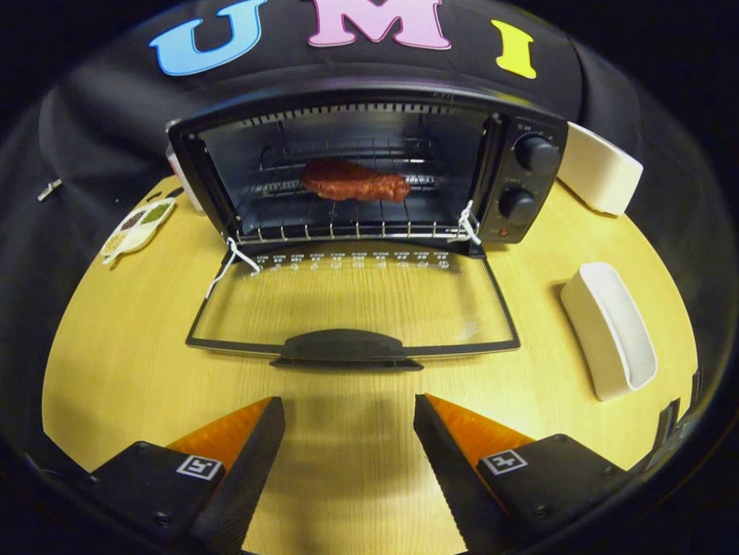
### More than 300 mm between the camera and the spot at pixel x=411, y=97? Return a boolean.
false

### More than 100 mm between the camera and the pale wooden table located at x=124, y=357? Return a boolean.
true

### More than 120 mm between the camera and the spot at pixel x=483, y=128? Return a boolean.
true

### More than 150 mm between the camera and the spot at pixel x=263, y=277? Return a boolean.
true

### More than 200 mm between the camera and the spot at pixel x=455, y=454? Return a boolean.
false

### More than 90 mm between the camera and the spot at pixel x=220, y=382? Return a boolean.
true

